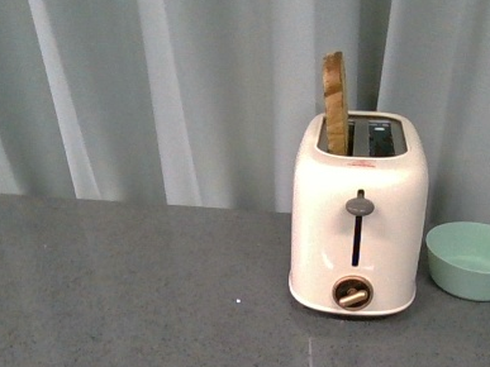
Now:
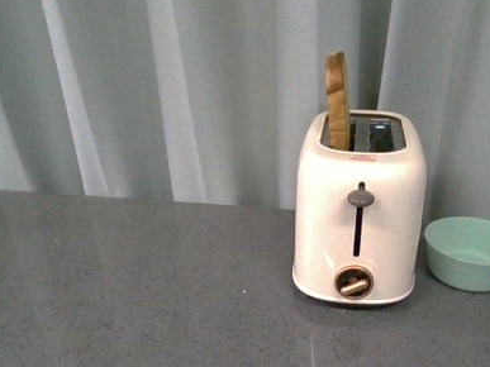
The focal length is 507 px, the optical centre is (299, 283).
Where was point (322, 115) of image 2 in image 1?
[319, 117]
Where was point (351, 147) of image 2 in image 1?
[350, 150]
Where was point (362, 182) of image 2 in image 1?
[361, 190]
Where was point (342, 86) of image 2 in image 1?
[340, 88]
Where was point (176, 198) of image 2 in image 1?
[170, 200]
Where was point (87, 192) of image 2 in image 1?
[78, 195]
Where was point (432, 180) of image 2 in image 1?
[433, 184]
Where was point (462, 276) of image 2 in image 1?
[465, 285]
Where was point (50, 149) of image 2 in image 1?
[39, 151]
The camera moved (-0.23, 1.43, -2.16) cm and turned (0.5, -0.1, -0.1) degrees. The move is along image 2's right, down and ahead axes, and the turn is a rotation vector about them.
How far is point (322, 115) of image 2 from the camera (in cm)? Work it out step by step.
Match in image 1: (319, 117)
Lens distortion: small
Corrected for the turn = (319, 117) rotated by (-0.5, 0.1, 0.1) degrees = (320, 122)
Disparity in y = 122 − 115 = 7 px, too small to triangulate
Depth by eye ≈ 59.1 cm
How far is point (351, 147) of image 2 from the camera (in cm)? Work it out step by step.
Match in image 1: (350, 150)
Lens distortion: small
Corrected for the turn = (350, 150) rotated by (-0.5, 0.1, 0.1) degrees = (351, 155)
Disparity in y = 155 − 147 = 8 px, too small to triangulate
Depth by eye ≈ 53.4 cm
